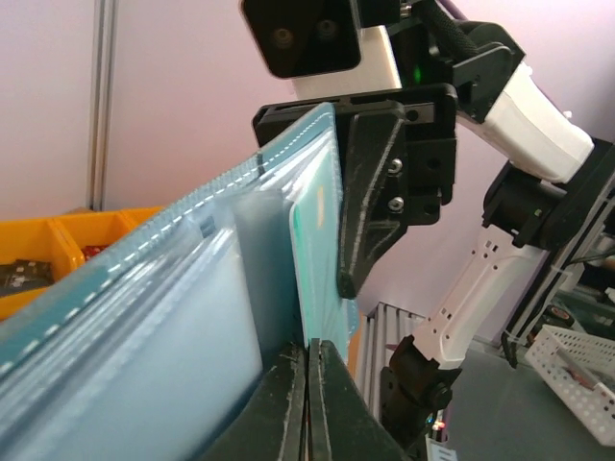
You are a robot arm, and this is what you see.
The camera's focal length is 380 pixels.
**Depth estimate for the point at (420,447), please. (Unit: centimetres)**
54.2cm or so.

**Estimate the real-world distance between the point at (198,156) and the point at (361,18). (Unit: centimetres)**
I get 72.4cm.

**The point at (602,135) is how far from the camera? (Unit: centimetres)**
About 65.6cm from the camera.

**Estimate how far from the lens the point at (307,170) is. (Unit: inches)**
It's 4.1in away.

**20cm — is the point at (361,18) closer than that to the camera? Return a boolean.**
true

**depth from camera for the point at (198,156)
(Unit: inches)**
Approximately 32.4in.

